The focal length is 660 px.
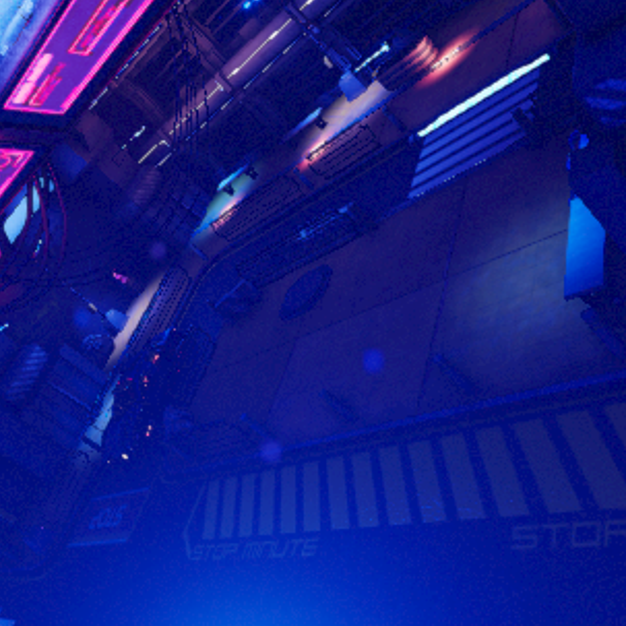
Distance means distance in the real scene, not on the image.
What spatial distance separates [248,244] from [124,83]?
41.3 feet

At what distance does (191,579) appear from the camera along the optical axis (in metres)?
15.4

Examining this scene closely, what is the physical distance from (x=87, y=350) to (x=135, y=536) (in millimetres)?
14291

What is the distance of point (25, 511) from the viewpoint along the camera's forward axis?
26.2 meters

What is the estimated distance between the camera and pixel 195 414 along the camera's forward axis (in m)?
20.6

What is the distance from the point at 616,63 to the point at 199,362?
15613mm

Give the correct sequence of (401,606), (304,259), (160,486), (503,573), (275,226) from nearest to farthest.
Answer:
(503,573) < (401,606) < (160,486) < (304,259) < (275,226)

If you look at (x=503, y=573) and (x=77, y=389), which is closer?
(x=503, y=573)

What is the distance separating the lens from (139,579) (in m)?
16.9

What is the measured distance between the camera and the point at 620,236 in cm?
1073

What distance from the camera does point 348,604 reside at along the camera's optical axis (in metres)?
11.8

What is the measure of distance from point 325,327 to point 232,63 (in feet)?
57.1

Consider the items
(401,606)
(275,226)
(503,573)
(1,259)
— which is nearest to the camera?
(503,573)

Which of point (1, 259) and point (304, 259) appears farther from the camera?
point (1, 259)

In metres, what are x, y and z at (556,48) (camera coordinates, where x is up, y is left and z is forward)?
(7.12, -6.37, 19.54)

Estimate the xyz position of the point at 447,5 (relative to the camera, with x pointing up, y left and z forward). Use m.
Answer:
(11.84, -4.90, 27.21)

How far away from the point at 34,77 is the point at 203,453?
479 inches

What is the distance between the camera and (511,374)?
12.5 meters

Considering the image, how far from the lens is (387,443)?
45.5 feet

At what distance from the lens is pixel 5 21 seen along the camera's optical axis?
24.9ft

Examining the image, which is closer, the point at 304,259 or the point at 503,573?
the point at 503,573

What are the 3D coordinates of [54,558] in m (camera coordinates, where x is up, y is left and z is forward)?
(-8.57, 9.02, 21.55)

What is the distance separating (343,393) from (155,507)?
7310mm
